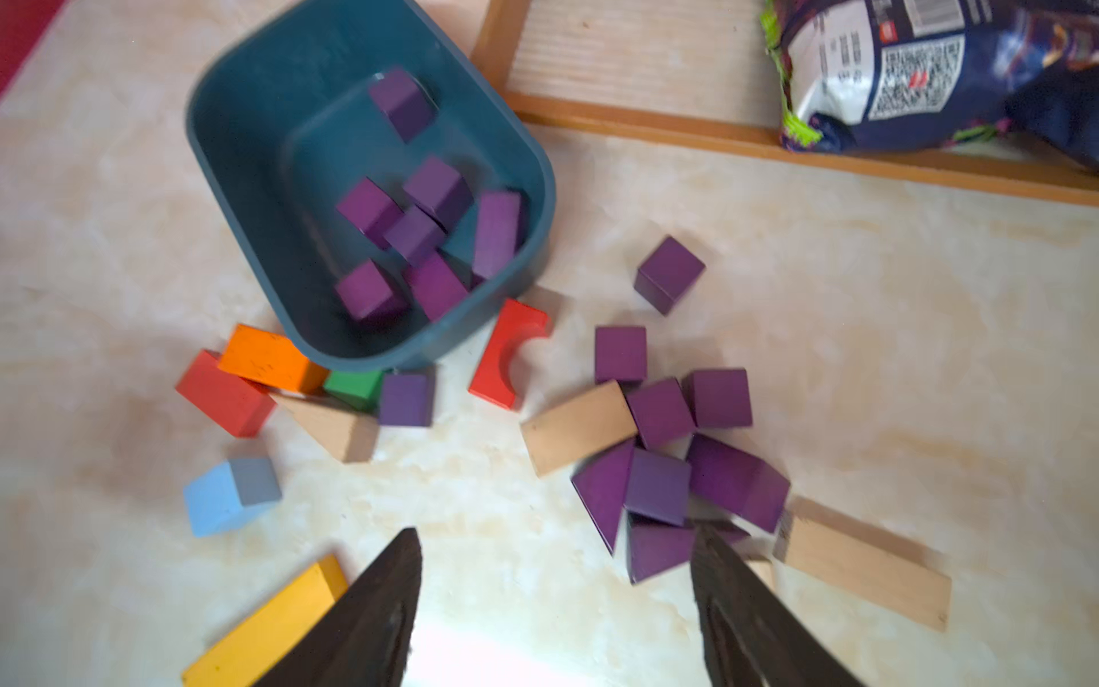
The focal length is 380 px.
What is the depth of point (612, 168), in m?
0.285
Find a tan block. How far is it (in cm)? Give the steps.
Pixel: (589, 423)
Endpoints: (527, 451), (627, 406)
Span in the image = √((627 - 527)² + (451 - 406)²) = 110 px
Real span ≈ 6.0 cm
Distance from the camera = focal length × real span / span in the image = 380 × 6.0 / 110 = 20.7 cm
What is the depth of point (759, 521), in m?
0.203
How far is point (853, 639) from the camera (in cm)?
20.0
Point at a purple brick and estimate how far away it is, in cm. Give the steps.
Pixel: (669, 270)
Endpoints: (646, 258), (686, 291)
Span in the image = √((686 - 646)² + (291 - 258)²) = 52 px
Real span ≈ 3.0 cm
Distance from the camera = focal length × real span / span in the image = 380 × 3.0 / 52 = 21.9 cm
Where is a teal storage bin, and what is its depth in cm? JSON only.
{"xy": [288, 130], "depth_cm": 30.5}
